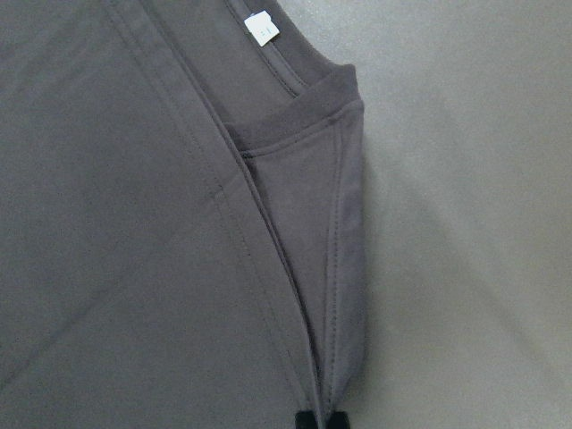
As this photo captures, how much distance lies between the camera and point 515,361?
19.4 cm

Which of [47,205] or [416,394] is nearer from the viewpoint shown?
[416,394]

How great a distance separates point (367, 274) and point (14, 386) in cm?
21.4

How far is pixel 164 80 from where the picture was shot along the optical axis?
0.808 feet

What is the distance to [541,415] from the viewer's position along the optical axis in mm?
190

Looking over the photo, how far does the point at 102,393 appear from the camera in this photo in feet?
0.754

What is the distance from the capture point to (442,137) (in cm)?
20.8

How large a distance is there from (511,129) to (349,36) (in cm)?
9.5

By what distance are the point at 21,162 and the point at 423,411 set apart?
278 millimetres

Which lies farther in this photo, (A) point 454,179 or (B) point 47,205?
(B) point 47,205

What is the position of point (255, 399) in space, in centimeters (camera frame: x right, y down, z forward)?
(-1.6, 9.3, 20.7)

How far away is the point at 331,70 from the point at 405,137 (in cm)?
5.2

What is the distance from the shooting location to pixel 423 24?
0.215 meters

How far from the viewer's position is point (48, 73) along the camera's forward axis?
0.268 metres

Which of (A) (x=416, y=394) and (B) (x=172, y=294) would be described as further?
(B) (x=172, y=294)

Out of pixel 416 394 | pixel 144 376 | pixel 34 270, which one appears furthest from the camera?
pixel 34 270

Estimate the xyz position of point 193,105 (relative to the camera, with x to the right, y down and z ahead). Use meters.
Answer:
(-0.054, -0.062, 0.239)

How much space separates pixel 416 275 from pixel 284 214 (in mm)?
73

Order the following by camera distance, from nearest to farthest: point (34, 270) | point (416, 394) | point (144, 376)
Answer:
point (416, 394) < point (144, 376) < point (34, 270)

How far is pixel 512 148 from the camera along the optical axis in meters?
0.203

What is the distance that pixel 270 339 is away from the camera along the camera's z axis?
0.688 feet

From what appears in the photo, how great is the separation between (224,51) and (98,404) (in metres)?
0.211

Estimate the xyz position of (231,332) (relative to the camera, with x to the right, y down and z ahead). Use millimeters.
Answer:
(-29, 62, 217)
